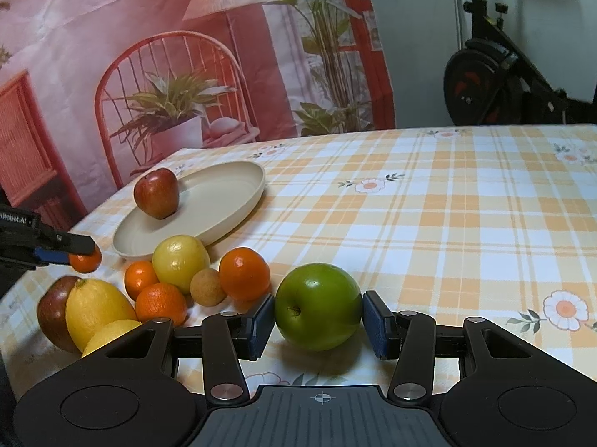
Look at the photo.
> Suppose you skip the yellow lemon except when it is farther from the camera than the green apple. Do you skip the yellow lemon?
No
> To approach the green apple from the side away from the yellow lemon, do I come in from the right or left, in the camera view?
Right
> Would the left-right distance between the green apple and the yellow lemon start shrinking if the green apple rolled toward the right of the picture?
No
